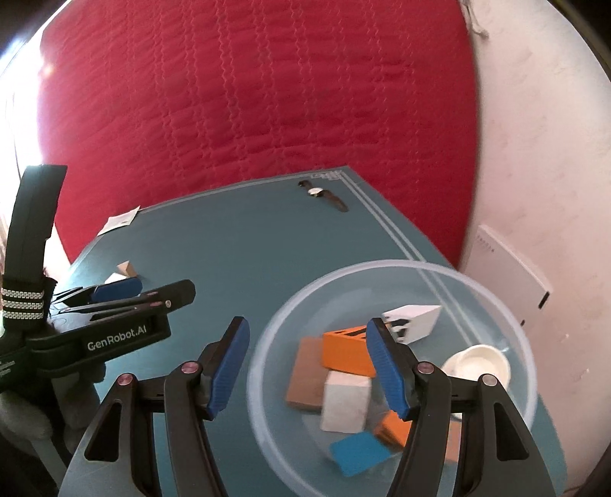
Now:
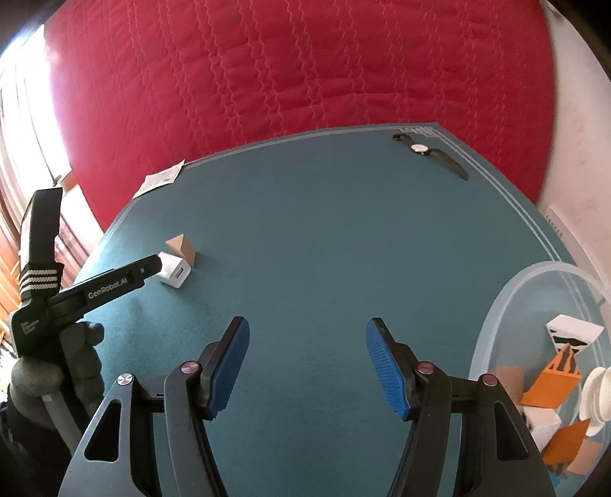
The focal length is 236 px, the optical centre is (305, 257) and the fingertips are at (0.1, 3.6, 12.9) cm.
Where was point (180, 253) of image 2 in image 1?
[126, 273]
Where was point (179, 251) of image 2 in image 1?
[124, 272]
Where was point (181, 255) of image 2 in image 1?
[126, 275]
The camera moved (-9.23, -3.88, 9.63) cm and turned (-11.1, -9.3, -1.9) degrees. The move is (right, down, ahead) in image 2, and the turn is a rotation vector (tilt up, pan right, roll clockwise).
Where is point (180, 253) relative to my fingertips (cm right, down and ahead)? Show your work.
Match in image 1: (126, 273)
Lens distortion: too large to triangulate
Estimated depth ≈ 22.7 cm
Right of the camera ≈ -13.4 cm
Down from the camera ≈ -0.4 cm
Offset = (right, down, depth) - fingertips = (-13.4, -0.4, 22.7) - (0.1, 3.6, 12.9) = (-13.5, -4.0, 9.8) cm
Between the fingers? no
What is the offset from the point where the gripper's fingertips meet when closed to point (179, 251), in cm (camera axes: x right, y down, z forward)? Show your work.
Match in image 1: (124, 272)
Lens distortion: too large to triangulate
Estimated depth ≈ 22.6 cm
Right of the camera ≈ -13.5 cm
Down from the camera ≈ -0.6 cm
Offset = (right, down, depth) - fingertips = (-13.5, -0.6, 22.6) - (0.1, 3.6, 12.9) = (-13.6, -4.2, 9.7) cm
Between the fingers? no
